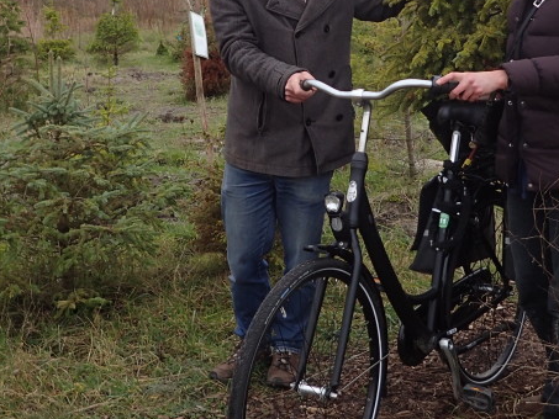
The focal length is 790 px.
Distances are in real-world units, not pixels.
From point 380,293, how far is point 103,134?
206cm

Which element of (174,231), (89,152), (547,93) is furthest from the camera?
(174,231)

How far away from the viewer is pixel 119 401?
143 inches

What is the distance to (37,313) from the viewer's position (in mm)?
4361

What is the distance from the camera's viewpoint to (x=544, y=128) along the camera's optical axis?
8.88 feet

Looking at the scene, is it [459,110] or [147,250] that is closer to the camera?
[459,110]

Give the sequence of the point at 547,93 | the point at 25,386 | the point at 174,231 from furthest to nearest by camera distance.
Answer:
the point at 174,231 > the point at 25,386 > the point at 547,93

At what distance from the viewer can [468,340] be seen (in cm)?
348

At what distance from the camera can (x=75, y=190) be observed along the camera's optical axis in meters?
4.29

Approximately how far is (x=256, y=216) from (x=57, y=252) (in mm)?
1374

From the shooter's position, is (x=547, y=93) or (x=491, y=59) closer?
(x=547, y=93)

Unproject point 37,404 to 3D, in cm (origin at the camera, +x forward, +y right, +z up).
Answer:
(352, -106, -85)

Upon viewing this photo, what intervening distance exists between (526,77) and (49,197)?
2664mm

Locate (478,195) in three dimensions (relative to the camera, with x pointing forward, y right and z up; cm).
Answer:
(312, 78, 6)

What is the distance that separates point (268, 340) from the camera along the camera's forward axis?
2.84 m

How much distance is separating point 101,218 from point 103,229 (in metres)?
0.11

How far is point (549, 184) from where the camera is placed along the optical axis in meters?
2.73

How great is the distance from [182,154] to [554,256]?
5.21m

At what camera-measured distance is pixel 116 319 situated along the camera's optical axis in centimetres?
440

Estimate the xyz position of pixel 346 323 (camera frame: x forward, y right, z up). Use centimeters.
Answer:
(268, 22, -38)

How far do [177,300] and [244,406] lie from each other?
89.8 inches

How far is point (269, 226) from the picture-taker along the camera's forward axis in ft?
11.6

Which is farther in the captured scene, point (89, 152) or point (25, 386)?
point (89, 152)
